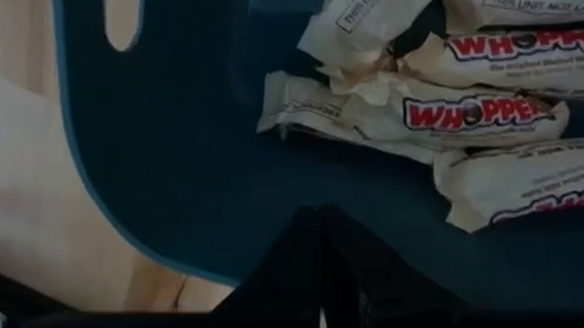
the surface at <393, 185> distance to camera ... 142 mm.
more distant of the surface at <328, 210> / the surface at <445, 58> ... The surface at <445, 58>.
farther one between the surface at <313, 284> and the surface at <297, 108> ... The surface at <297, 108>.
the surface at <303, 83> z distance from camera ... 143 mm.
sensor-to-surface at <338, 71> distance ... 131 mm.
